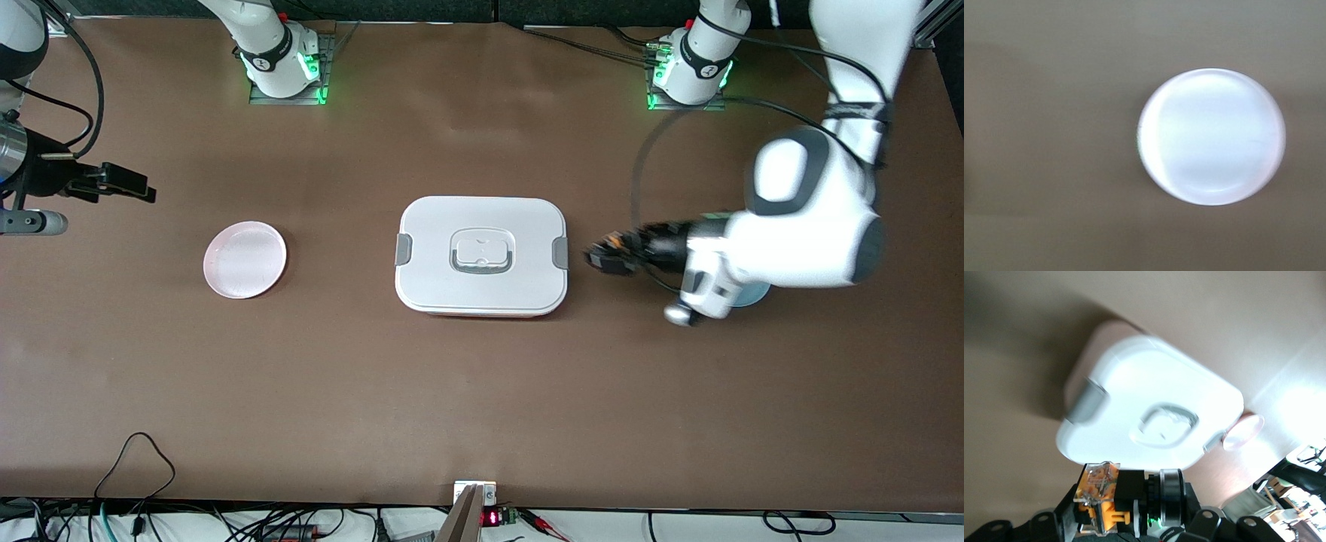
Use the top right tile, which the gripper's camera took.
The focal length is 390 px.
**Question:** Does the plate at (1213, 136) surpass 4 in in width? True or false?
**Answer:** True.

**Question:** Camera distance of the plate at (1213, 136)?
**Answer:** 0.521 m.

